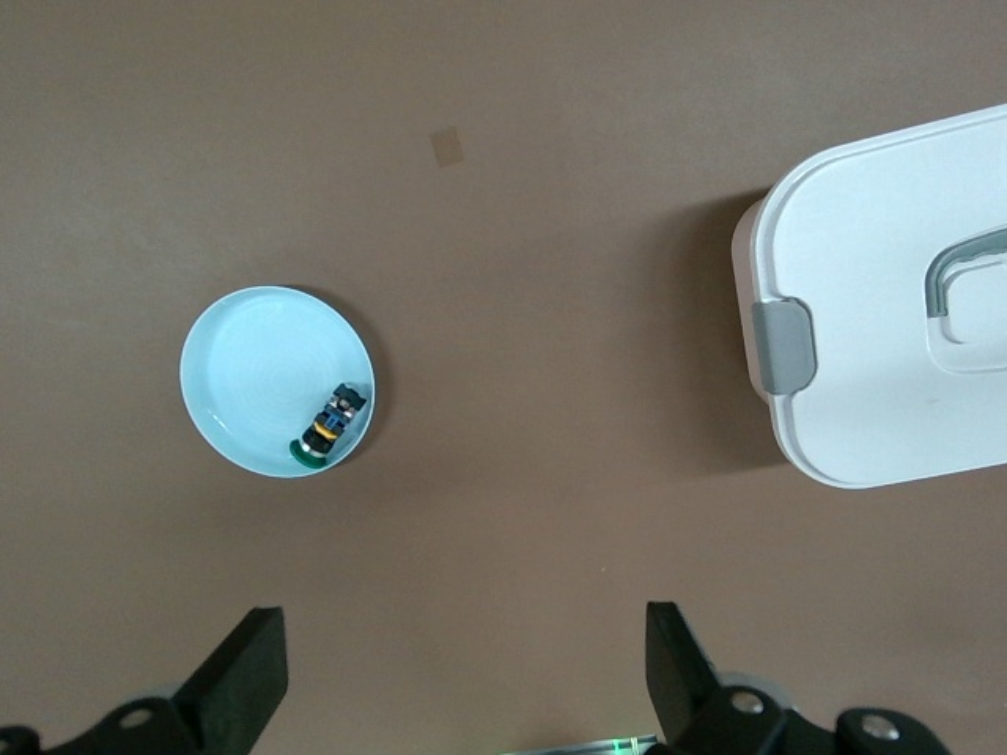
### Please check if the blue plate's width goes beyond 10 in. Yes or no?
no

